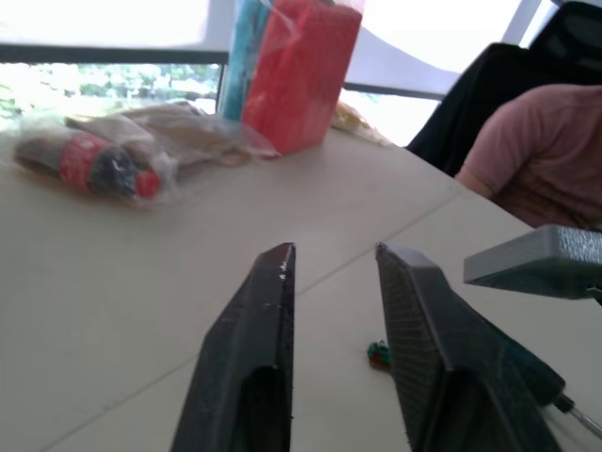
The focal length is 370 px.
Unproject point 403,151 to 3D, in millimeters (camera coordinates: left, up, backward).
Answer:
(-219, 160, -807)

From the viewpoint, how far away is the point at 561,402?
331 mm

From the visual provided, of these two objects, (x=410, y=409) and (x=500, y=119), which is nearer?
(x=410, y=409)

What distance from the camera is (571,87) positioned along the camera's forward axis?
82.4cm

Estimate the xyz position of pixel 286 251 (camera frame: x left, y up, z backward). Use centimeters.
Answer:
(0.4, -0.6, -8.9)

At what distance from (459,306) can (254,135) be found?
1.669ft

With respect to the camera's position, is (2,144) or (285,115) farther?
(285,115)

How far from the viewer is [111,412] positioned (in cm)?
24.6

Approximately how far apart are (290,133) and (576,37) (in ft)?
2.74

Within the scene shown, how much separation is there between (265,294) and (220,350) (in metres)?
0.01

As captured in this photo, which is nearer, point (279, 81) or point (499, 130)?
point (279, 81)

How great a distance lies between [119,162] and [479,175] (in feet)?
2.55

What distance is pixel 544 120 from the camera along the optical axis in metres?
0.82

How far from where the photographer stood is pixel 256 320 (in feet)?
0.21

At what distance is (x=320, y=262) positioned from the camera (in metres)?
0.42

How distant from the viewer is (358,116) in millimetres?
786

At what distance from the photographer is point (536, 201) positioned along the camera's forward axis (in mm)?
887
